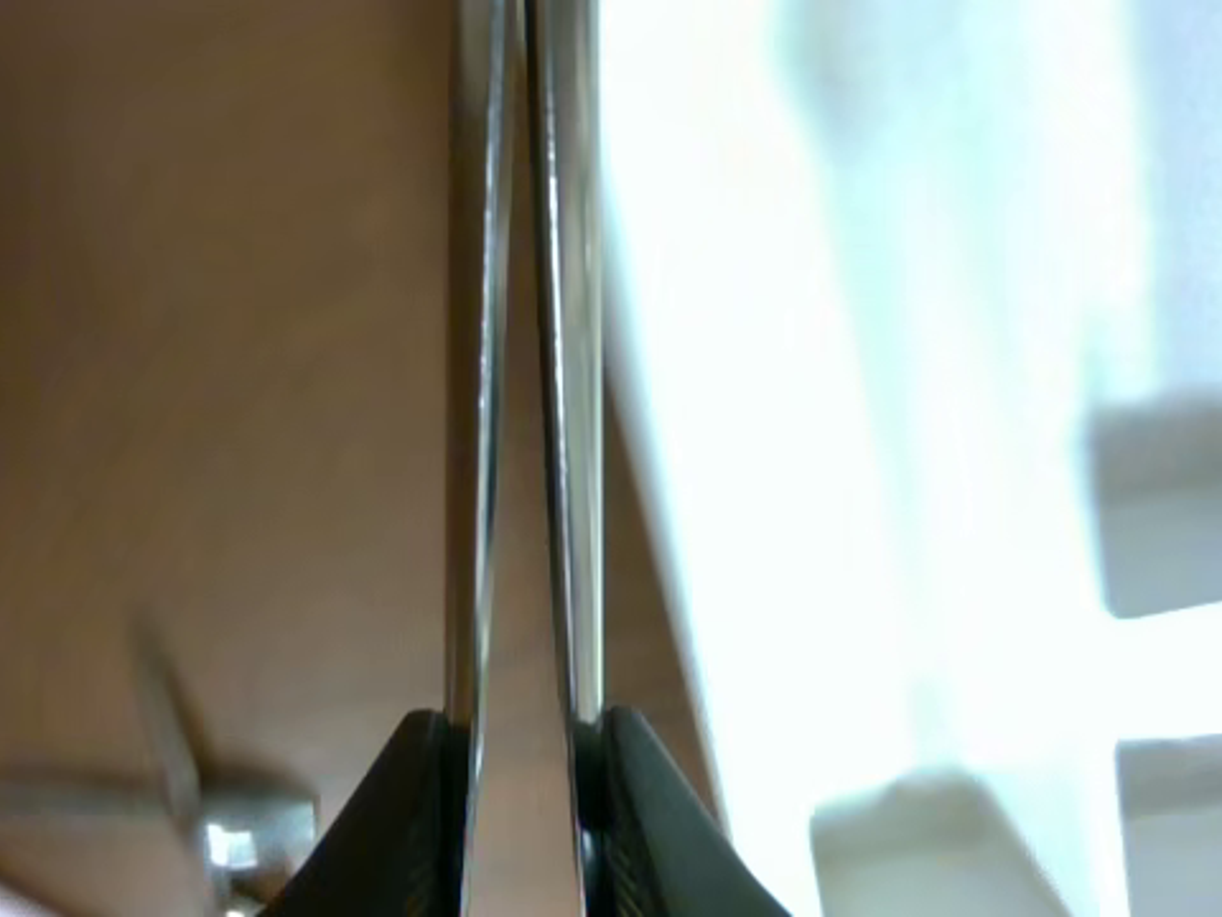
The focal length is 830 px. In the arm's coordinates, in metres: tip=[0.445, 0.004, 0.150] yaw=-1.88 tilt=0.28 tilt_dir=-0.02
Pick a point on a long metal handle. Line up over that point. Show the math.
Long metal handle: pixel (474, 459)
Spot straight below the gripper: (572, 478)
Error right in the picture ≈ -0.029 m
Error up in the picture ≈ 0.004 m
Picture right, in the arm's axes = (cos(yaw), sin(yaw)) = (cos(-1.88), sin(-1.88)) = (-0.304, -0.953)
Picture up, in the arm's axes = (-sin(yaw), cos(yaw)) = (0.953, -0.304)
Move = error right · picture right + error up · picture up = -0.029 · (-0.304, -0.953) + 0.004 · (0.953, -0.304) = (0.013, 0.026) m
Target = tip + move = (0.445, 0.004) + (0.013, 0.026) = (0.458, 0.030) m
Length of the move = √(0.013² + 0.026²) = 0.029 m
Lined up before the move (within 0.02 m)? 0.029 ≥ 0.02, so no
